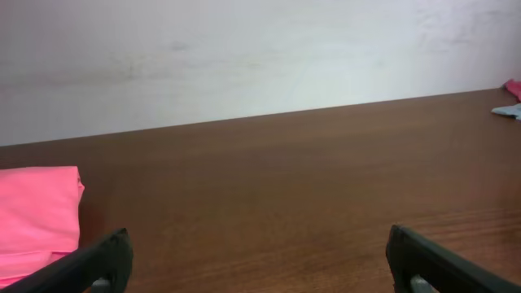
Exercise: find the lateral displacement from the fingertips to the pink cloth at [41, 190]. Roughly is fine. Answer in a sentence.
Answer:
With respect to the gripper tips, the lateral displacement of the pink cloth at [41, 190] is 27 centimeters left.
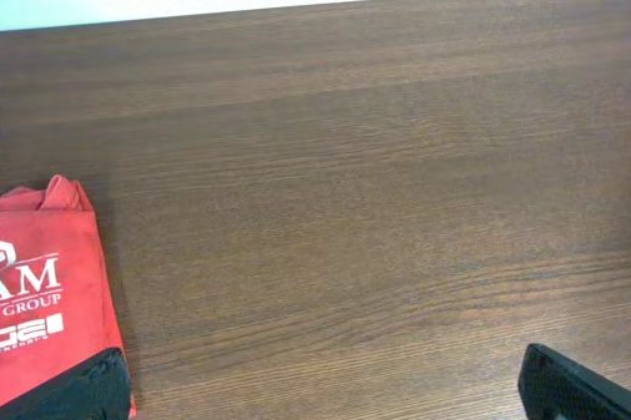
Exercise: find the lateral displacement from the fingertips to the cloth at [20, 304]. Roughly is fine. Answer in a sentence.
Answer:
With respect to the gripper tips, the lateral displacement of the cloth at [20, 304] is 24 centimeters left.
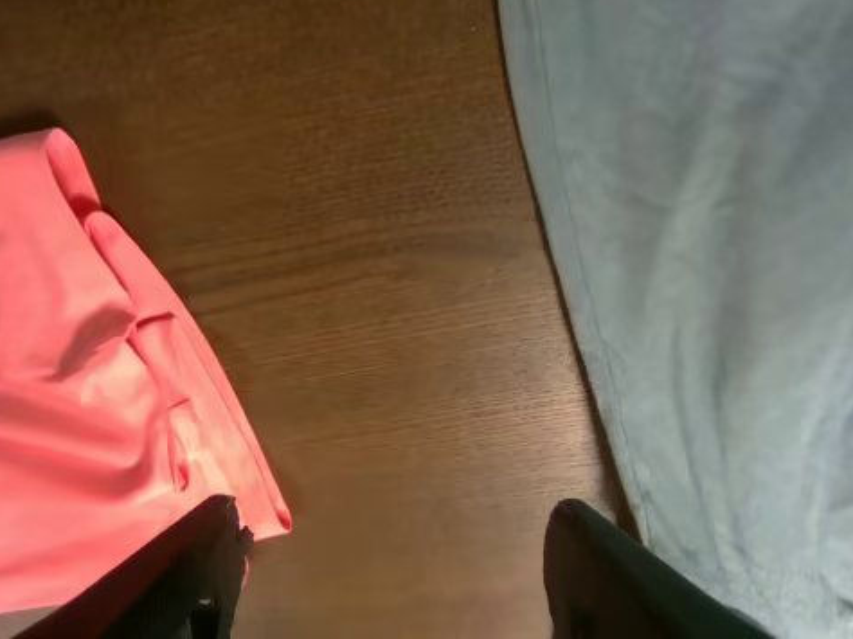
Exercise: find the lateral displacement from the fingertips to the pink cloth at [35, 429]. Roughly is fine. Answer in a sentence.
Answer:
With respect to the gripper tips, the lateral displacement of the pink cloth at [35, 429] is 15 centimeters left.
